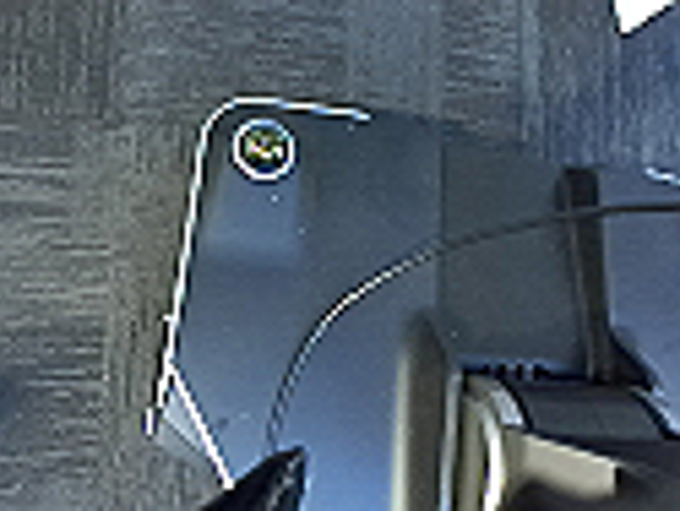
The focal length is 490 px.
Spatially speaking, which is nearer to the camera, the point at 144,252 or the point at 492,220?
the point at 492,220

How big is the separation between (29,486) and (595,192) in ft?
2.435

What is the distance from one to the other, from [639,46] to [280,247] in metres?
0.855

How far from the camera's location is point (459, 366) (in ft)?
1.362

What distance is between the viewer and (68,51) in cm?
66.0

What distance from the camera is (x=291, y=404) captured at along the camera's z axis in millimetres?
406

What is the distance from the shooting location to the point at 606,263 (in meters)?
0.490

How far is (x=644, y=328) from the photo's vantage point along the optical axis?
19.32 inches

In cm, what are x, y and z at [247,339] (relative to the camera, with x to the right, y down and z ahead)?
(-7.5, 6.9, 40.3)

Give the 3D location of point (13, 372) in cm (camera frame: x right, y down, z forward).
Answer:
(-40.4, 14.6, 61.8)

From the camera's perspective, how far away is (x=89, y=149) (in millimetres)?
661

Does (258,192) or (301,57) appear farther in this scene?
(301,57)

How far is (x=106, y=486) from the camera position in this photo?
634 mm

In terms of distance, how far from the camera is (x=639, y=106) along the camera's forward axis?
2.869ft

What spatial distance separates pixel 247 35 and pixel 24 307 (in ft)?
1.552

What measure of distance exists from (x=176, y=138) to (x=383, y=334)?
0.434 metres

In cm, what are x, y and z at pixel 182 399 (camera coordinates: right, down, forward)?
(-12.3, 11.3, 38.4)

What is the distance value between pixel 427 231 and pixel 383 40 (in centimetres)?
44.8

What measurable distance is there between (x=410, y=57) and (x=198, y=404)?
2.046 ft

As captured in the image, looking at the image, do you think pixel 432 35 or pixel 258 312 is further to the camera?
pixel 432 35

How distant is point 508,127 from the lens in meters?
0.807
